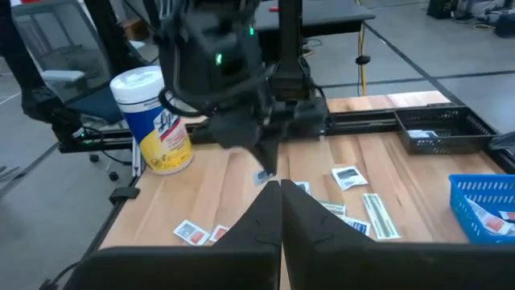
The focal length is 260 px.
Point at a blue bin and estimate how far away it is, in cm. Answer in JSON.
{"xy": [487, 188], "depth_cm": 40.2}
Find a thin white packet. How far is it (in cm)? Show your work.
Location: (348, 176)
Edge pixels: (335, 180), (360, 173)
Size in pixels = sqrt((360 - 335)**2 + (180 - 173)**2) = 26 px
Actual size ~ 5.1 cm
Distance from the camera = focal length * actual size / size in pixels = 260 * 5.1 / 26 = 51.0 cm
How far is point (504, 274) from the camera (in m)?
0.04
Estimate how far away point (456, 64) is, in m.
2.73
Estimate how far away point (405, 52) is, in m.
3.16
